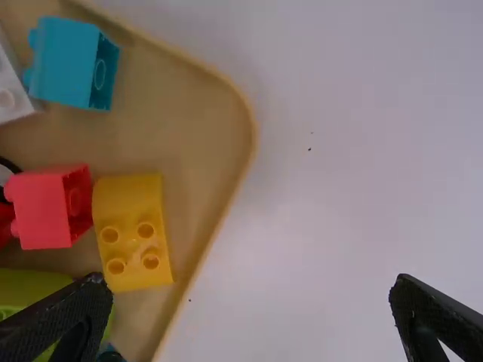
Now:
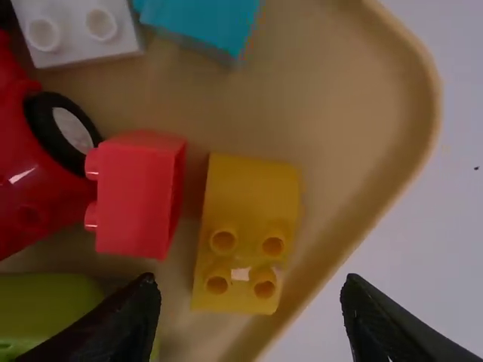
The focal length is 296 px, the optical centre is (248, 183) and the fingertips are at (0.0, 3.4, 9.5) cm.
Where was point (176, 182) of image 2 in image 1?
[76, 194]
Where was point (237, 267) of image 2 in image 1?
[126, 251]
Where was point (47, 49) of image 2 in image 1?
out of view
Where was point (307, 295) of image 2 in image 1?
[199, 261]
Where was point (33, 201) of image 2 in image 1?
out of view
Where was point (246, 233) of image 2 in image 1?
[124, 226]
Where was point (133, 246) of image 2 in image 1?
[47, 243]
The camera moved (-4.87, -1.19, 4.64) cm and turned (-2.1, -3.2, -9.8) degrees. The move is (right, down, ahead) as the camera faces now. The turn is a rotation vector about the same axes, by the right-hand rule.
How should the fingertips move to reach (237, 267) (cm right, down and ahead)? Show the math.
Same point in image 1: (126, 251)
Lens distortion: small
Corrected for the turn = (126, 251) rotated by (2.1, 3.2, 9.8) degrees = (137, 219)
Parallax in x = 137 - 237 = -100 px
Pixels from centre = 137 - 248 = -111 px
Depth = (focal length * move right - pixels from centre * move ahead) / parallax = (296 * (-4.87) - (-111) * 4.64) / (-100) = (-1441.52 - (-515.04)) / (-100) = -926.48 / (-100) = 9.3 cm
Right of the camera = (x - centre x) * depth / focal length = (237 - 248) * 9.3 / 296 = -0.3 cm
Down from the camera = (y - centre y) * depth / focal length = (267 - 183) * 9.3 / 296 = 2.6 cm
From the fingertips = (right, down, depth) - fingertips = (-0.3, 2.6, 9.3) - (0.0, 3.4, 9.5) = (-0.3, -0.8, -0.2) cm
If I closed now, would that point be between the fingertips? yes
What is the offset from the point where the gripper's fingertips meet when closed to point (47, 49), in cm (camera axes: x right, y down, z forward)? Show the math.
Same point in image 1: out of view, so can't triangulate
Estimated depth ~ 8.5 cm
Right of the camera = (x - centre x) * depth / focal length = (47 - 248) * 8.5 / 296 = -5.8 cm
Down from the camera = (y - centre y) * depth / focal length = (49 - 183) * 8.5 / 296 = -3.8 cm
From the fingertips = (right, down, depth) - fingertips = (-5.8, -3.8, 8.5) - (0.0, 3.4, 9.5) = (-5.8, -7.2, -1.0) cm
If I closed now, would that point be between the fingertips? no
